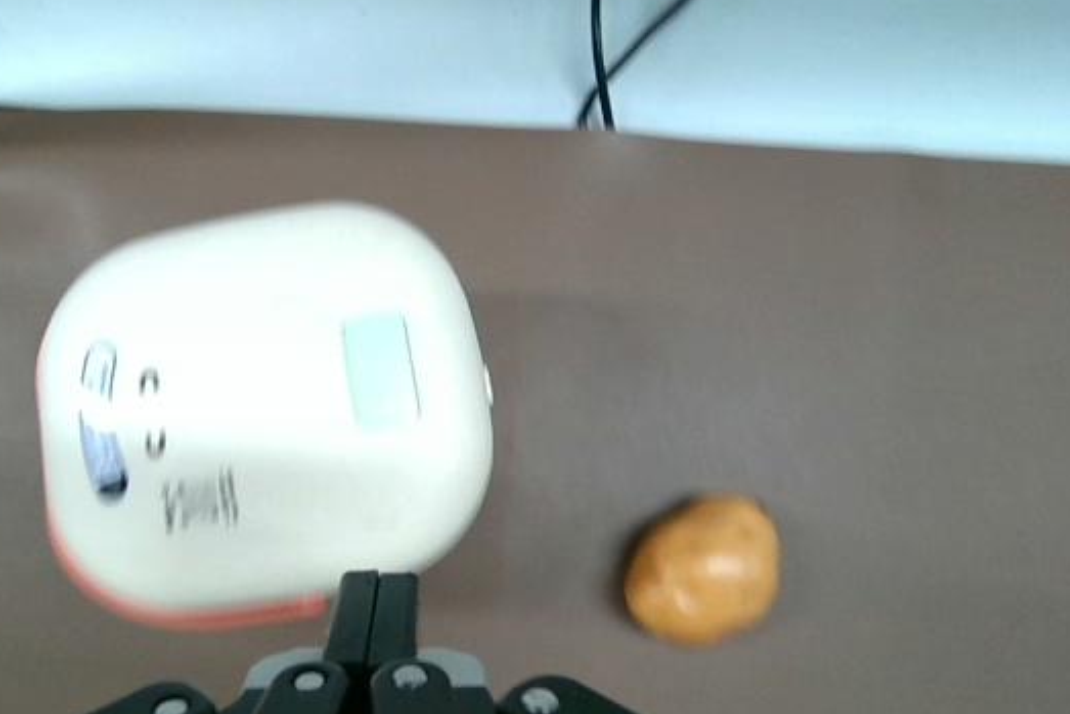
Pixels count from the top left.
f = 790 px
Prompt: Give me the width of the potato seen at (702, 571), please.
Response: 79 millimeters

